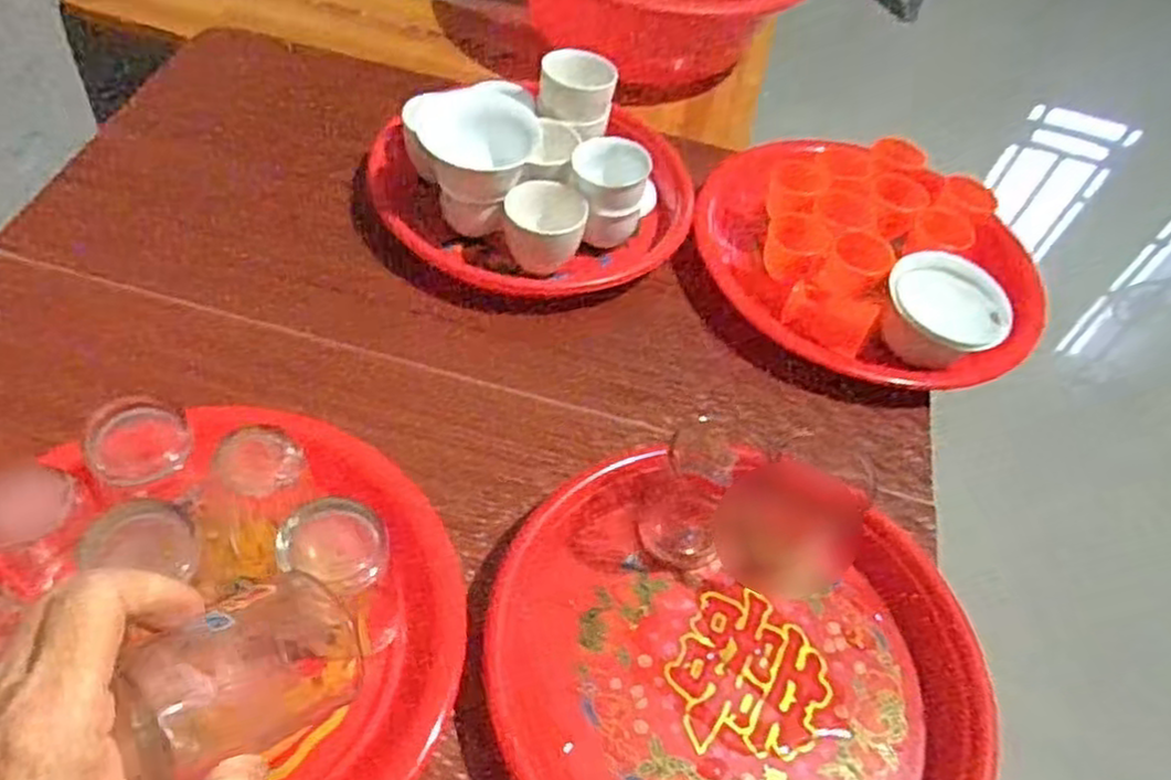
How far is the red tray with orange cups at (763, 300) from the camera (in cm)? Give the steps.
Opposite edges: (705, 181), (1030, 355)
True size: about 27.3 cm
Size in pixels = sqrt((1030 - 705)^2 + (355 - 181)^2) = 369 px
Focal length: about 810 px
Distance from the camera = focal length * true size / size in pixels = 810 * 27.3 / 369 = 59.9 cm
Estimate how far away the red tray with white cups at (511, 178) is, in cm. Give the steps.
Opposite edges: (368, 153), (687, 234)
True size: about 24.8 cm
Size in pixels = sqrt((687 - 368)^2 + (234 - 153)^2) = 329 px
Distance from the camera = focal length * true size / size in pixels = 810 * 24.8 / 329 = 61.1 cm
